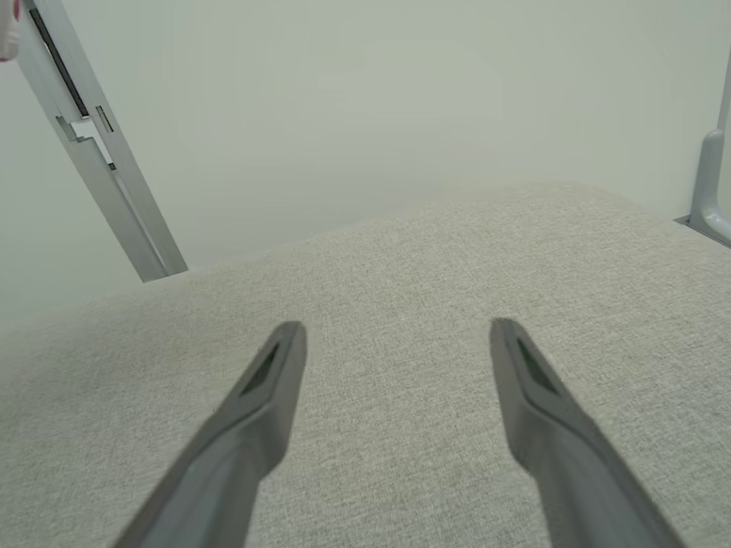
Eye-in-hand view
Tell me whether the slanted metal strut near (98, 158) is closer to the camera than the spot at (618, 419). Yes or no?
no
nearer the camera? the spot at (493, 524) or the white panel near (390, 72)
The spot at (493, 524) is in front.
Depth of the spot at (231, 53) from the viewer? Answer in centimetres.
Around 62.6 centimetres.
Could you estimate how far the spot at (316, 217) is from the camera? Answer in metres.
Somewhere near 0.749 metres.
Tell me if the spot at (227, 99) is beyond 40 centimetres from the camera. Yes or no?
yes
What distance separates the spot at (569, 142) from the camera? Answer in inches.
30.0 inches from the camera.
